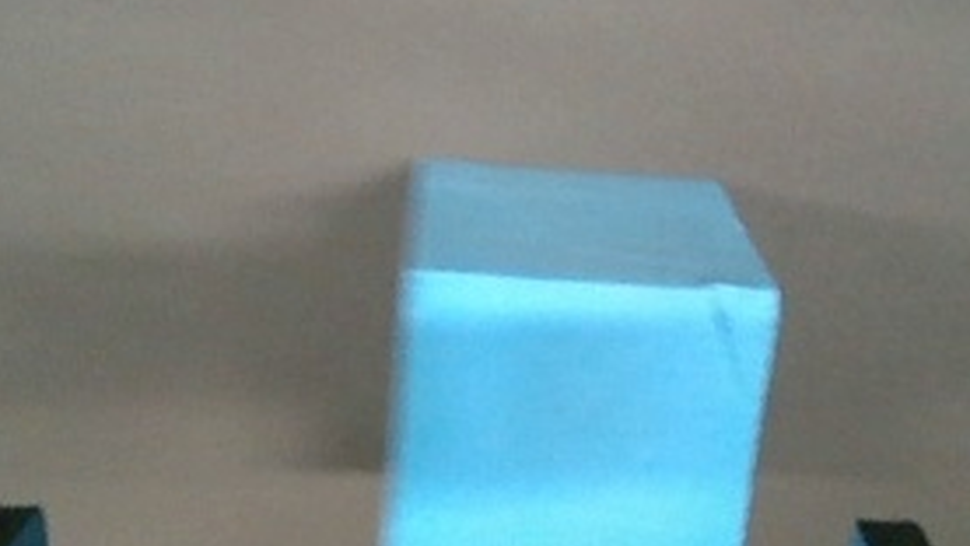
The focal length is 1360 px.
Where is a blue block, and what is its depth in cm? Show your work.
Position in the image: (590, 316)
Edges: (396, 372), (766, 400)
Apparent size = √((766 − 396)² + (400 − 372)²) = 371 px
True size ≈ 5.7 cm
Distance from the camera = focal length × true size ÷ apparent size = 1360 × 5.7 ÷ 371 = 20.9 cm
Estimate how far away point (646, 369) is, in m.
0.207
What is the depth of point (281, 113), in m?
0.264
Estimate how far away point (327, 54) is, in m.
0.261
